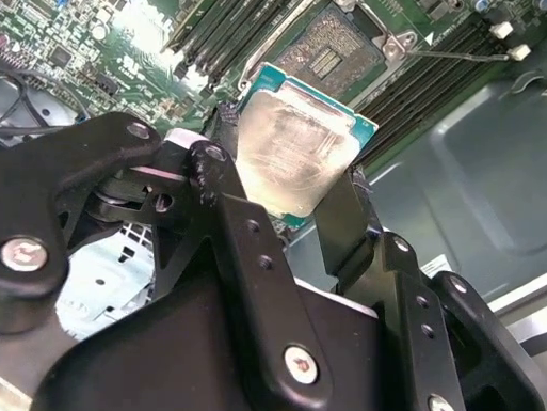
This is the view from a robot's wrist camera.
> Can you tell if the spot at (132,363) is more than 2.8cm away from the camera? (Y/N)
Y
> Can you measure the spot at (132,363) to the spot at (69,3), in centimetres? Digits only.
26.0
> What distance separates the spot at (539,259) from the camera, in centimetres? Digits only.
19.3
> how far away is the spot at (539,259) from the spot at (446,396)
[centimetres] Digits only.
14.9
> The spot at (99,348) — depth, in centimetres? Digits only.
5.7
